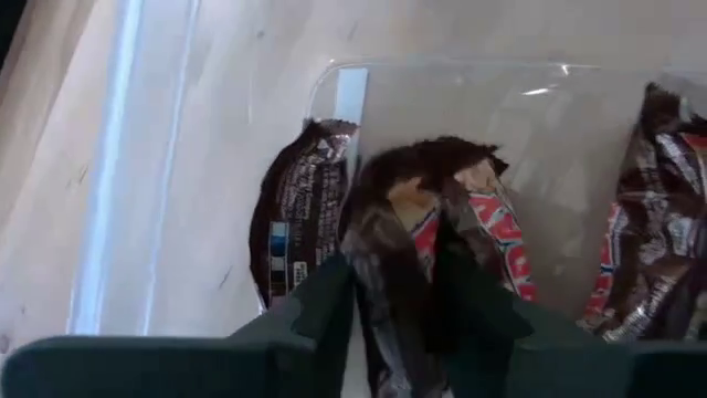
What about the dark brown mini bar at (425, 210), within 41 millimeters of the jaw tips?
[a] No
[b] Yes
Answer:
b
